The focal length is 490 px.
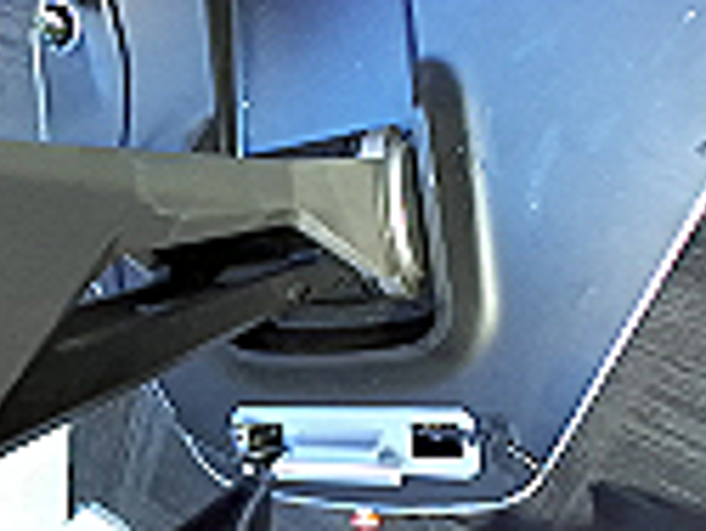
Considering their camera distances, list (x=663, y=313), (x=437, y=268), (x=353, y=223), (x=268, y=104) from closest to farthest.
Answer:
(x=353, y=223)
(x=437, y=268)
(x=268, y=104)
(x=663, y=313)

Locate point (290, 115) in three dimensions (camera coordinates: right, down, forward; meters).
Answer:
(-0.059, -0.141, 0.466)

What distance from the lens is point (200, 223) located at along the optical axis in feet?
0.60

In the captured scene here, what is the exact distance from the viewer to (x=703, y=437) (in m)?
0.66

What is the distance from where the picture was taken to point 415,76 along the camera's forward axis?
0.40 m

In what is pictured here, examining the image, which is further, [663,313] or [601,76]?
[663,313]

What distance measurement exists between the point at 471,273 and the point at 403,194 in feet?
0.32

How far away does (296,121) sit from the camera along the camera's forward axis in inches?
18.26

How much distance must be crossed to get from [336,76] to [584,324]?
0.30 meters

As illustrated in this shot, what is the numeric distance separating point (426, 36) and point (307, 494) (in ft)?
1.32

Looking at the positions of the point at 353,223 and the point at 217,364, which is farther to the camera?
the point at 217,364

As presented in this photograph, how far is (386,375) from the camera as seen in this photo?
0.42 metres

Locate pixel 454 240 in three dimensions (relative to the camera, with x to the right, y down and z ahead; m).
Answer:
(0.081, -0.020, 0.393)

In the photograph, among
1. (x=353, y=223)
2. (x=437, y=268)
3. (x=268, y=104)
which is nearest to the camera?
(x=353, y=223)

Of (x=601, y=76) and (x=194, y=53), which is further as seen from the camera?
(x=194, y=53)

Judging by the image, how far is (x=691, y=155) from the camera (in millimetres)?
337

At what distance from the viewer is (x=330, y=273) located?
29.0 cm

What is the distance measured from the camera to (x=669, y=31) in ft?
1.11

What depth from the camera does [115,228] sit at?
0.14 m

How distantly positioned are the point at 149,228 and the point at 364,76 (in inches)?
13.05

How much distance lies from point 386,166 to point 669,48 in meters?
0.21

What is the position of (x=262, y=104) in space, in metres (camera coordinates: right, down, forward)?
(-0.087, -0.156, 0.477)

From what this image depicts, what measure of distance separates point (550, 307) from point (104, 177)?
32.4cm
